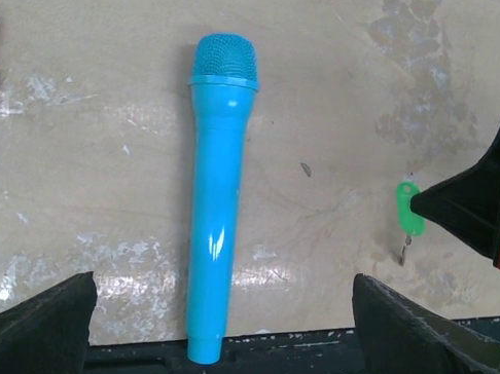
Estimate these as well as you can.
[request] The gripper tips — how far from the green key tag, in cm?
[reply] Approx. 25.8 centimeters
